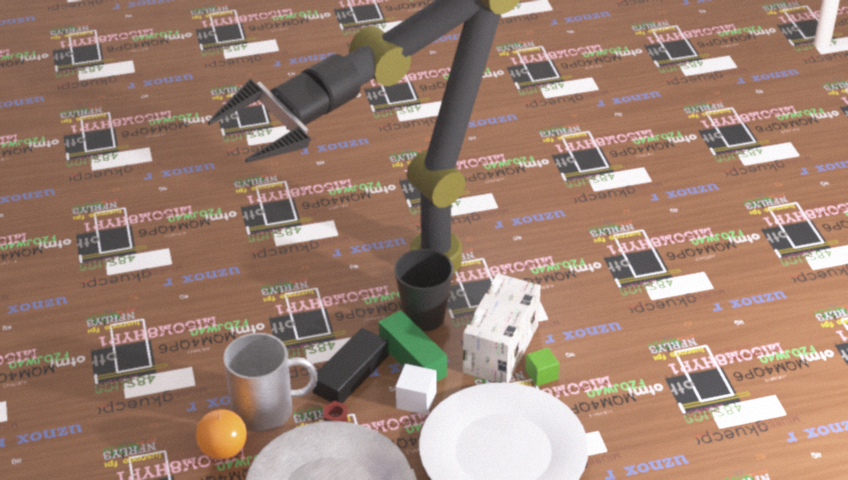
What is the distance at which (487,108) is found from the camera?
254.8 centimetres

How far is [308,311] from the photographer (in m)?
2.19

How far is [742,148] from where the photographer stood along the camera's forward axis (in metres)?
2.46

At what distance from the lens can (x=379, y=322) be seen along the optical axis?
6.924 ft

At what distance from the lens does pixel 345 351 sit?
2.08 meters

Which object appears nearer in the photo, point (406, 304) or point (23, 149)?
point (406, 304)

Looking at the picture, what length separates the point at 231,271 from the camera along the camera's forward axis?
2.25 m

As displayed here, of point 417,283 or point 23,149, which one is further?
point 23,149

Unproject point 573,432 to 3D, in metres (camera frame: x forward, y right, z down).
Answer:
(1.997, 0.197, 0.254)

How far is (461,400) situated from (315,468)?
0.22 m

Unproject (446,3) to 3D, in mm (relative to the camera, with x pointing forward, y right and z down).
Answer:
(1999, 30, -312)

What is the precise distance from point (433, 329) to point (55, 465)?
553 mm

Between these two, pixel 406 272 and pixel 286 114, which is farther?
pixel 406 272

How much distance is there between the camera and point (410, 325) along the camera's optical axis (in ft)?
6.91

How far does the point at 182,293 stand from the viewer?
87.31 inches

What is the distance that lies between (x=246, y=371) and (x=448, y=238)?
1.215ft

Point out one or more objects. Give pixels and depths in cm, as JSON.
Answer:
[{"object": "cup", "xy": [424, 286], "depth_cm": 217.9}]

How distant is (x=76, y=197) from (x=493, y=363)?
756 millimetres
